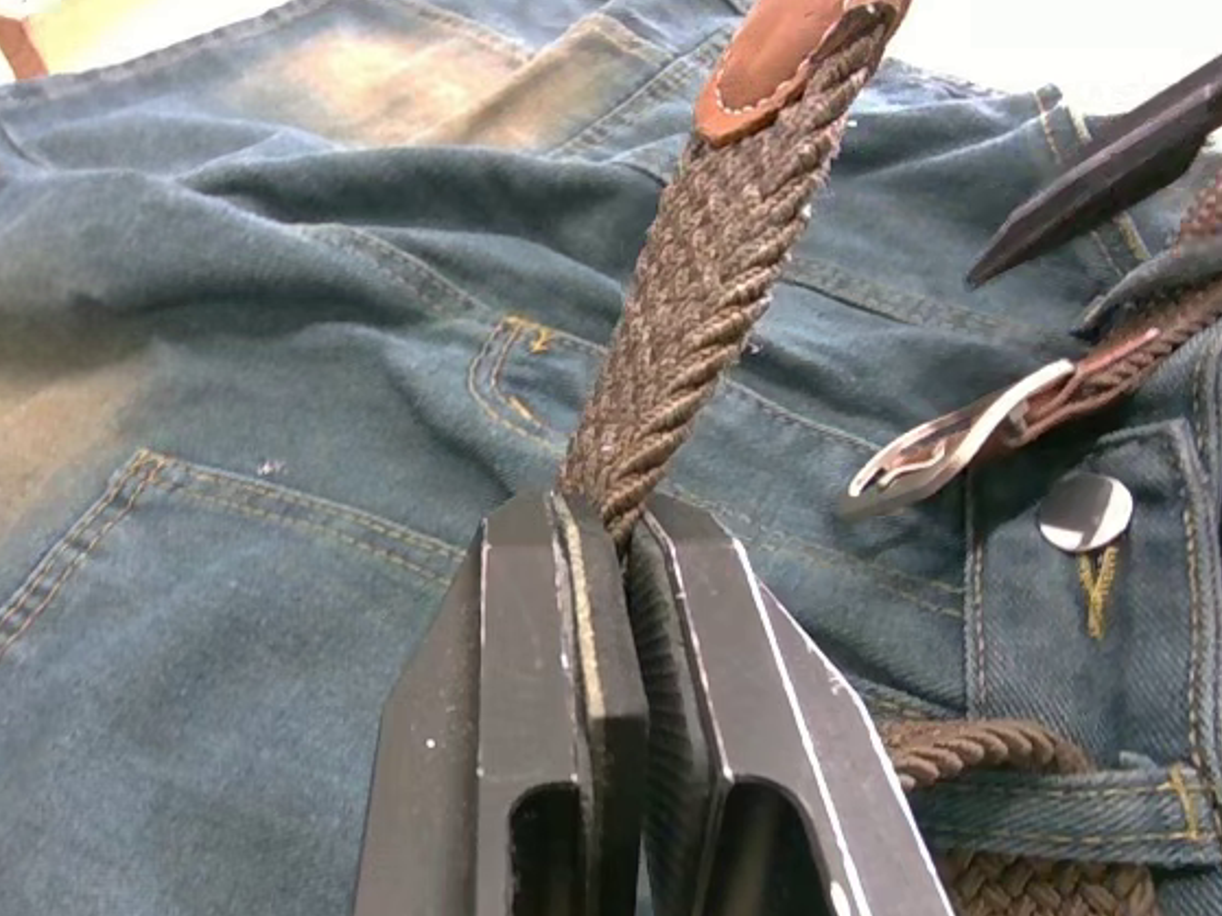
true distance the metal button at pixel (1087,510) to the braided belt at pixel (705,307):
12.9 centimeters
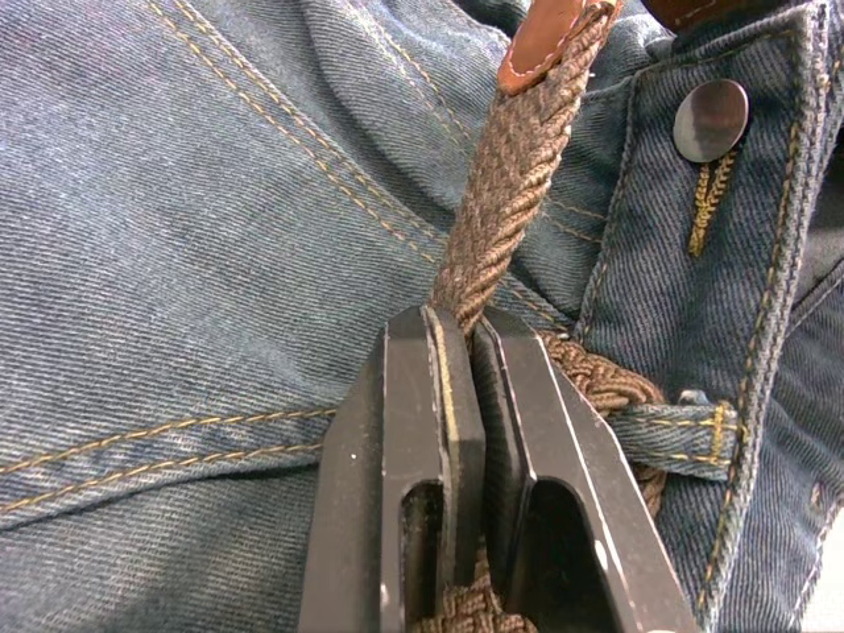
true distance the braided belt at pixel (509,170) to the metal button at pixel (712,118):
5.5 centimeters
